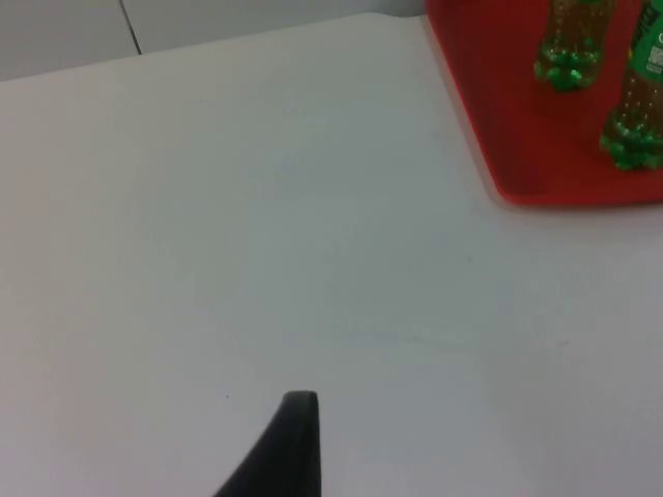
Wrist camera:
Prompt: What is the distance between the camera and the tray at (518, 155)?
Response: 0.562 meters.

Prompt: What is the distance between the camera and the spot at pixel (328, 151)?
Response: 0.586 meters.

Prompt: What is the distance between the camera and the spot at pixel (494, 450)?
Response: 0.398 meters.

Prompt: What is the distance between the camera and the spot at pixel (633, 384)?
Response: 0.420 meters.

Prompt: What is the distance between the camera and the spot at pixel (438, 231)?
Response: 0.516 meters.

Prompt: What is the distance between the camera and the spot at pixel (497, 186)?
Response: 0.525 meters.

